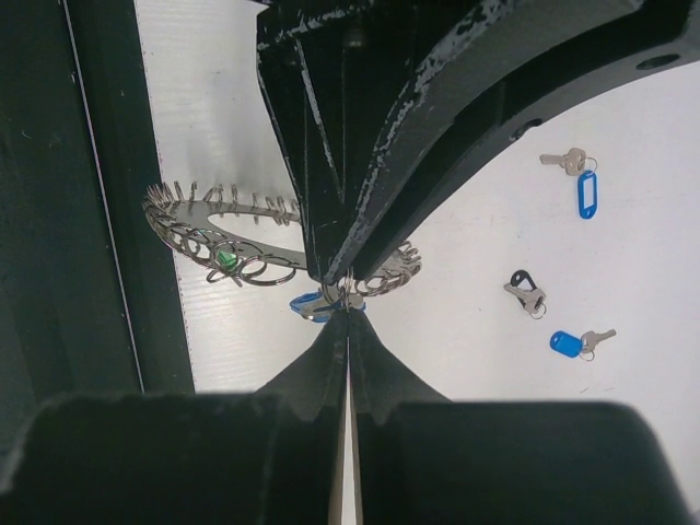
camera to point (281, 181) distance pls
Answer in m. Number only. 0.308
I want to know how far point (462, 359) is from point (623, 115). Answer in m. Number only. 0.282
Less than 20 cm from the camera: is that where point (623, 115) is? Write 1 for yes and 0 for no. 0
